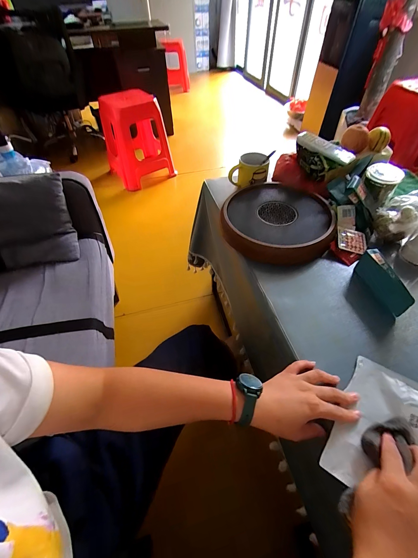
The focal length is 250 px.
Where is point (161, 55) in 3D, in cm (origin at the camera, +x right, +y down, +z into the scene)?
(-38.1, -178.2, 202.1)

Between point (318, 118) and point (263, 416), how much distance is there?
8.672 feet

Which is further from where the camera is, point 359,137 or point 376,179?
point 359,137

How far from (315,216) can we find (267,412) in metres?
0.453

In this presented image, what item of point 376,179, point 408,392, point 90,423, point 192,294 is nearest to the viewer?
point 90,423

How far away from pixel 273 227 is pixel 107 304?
0.581 meters

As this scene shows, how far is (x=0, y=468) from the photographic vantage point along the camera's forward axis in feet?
0.725

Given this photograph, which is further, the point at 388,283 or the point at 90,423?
the point at 388,283

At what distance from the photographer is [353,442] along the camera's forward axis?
1.111 feet

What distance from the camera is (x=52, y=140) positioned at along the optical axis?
2141 mm

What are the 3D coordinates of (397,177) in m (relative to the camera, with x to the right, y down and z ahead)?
(0.452, -0.244, 0.606)

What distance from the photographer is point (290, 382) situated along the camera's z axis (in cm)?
36.1

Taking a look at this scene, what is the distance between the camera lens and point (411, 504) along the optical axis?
25.7cm

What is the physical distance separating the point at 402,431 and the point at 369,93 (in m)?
1.899

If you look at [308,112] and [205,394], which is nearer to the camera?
[205,394]

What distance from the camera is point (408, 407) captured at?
353mm

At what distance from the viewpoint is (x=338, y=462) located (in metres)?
0.326

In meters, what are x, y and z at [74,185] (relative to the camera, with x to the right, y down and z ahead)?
(-0.457, -0.316, 0.860)

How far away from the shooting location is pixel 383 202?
655 mm

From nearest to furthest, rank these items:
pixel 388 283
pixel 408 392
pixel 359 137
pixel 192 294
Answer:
1. pixel 408 392
2. pixel 388 283
3. pixel 359 137
4. pixel 192 294

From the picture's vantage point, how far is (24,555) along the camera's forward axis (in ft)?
0.641

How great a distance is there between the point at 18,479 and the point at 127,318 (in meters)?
0.929

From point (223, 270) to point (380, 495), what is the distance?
2.145ft
